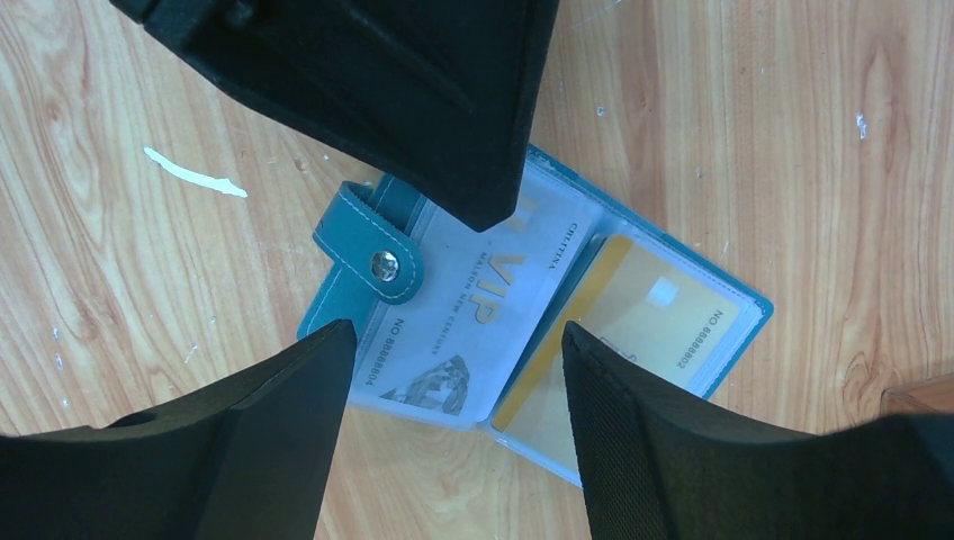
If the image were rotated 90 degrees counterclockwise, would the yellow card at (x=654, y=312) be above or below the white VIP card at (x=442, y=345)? above
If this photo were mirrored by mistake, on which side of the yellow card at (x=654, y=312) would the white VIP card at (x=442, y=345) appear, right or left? right
